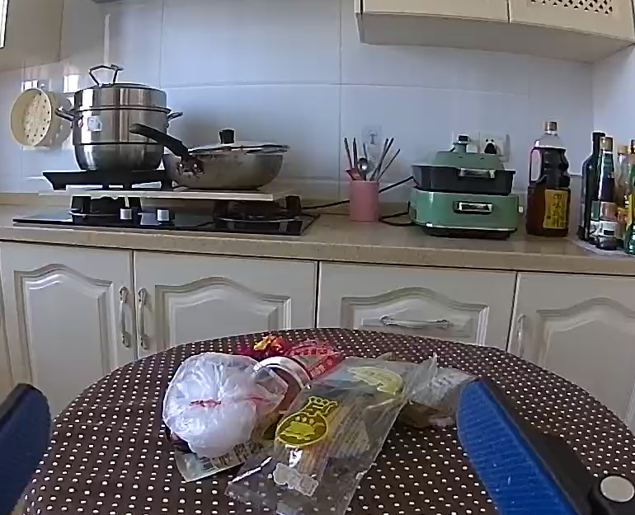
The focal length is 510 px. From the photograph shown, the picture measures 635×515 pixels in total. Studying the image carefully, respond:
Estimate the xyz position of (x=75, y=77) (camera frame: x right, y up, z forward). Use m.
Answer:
(-0.852, 0.649, 1.594)

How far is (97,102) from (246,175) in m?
0.471

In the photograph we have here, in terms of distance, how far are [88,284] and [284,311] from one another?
462mm

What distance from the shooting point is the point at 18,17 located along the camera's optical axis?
1326mm

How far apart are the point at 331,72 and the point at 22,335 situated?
1170 millimetres

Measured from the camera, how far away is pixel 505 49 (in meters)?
1.377

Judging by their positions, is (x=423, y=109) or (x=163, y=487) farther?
(x=423, y=109)

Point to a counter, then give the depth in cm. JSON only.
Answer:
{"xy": [416, 245], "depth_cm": 103.2}

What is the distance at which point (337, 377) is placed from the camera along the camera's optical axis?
16.86 inches

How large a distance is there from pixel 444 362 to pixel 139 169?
3.374ft

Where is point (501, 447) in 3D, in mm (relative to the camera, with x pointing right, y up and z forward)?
(40, -40, 98)

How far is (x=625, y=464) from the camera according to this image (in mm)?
372

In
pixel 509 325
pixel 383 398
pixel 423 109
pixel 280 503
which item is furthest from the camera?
pixel 423 109

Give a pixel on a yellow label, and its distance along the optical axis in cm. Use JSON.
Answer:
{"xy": [302, 424], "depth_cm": 36.5}

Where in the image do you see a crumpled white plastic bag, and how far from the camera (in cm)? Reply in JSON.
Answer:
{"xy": [212, 401], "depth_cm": 39.0}

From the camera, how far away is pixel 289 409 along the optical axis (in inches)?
15.26

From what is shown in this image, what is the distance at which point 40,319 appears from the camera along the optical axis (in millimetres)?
1131

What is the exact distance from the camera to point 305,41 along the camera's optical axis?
4.883 feet

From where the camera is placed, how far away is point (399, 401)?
15.17 inches
